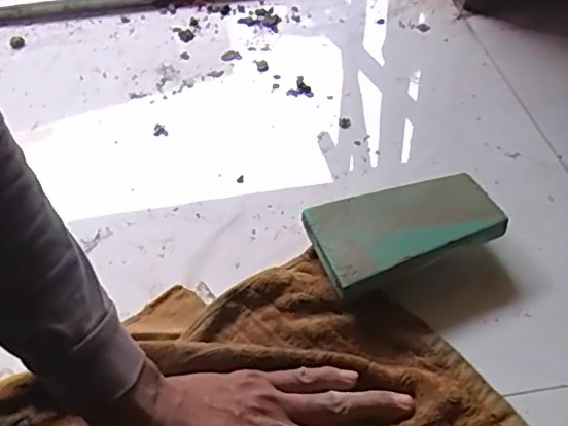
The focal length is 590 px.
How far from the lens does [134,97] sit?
0.66m

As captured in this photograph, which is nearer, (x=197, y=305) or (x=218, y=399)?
(x=218, y=399)

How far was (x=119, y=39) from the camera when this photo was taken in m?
0.74

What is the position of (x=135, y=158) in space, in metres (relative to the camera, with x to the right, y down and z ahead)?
(-0.150, -0.055, 0.593)

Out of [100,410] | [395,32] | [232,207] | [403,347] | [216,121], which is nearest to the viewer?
[100,410]

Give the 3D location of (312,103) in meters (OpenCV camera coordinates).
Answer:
(0.031, -0.120, 0.646)

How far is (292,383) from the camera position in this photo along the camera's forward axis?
40.2 cm

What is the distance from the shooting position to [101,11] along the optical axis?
31.01 inches

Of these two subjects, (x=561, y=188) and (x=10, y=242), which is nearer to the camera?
(x=10, y=242)

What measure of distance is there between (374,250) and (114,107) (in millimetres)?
350

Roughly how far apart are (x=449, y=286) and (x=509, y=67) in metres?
0.37

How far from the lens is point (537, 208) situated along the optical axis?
545 mm

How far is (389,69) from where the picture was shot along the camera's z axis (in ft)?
2.41

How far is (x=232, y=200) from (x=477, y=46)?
0.38 metres

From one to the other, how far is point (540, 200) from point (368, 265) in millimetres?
214

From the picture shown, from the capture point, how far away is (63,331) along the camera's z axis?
1.058 feet

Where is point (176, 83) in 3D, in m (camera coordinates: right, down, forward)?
(-0.120, -0.145, 0.658)

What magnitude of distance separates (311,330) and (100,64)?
1.434 ft

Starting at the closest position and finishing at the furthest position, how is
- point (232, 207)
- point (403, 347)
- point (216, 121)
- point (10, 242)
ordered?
point (10, 242) < point (403, 347) < point (232, 207) < point (216, 121)

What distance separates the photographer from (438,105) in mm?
706

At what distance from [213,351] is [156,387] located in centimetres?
5.8

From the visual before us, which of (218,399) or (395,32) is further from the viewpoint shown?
(395,32)

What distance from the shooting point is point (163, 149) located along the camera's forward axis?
60.2 centimetres
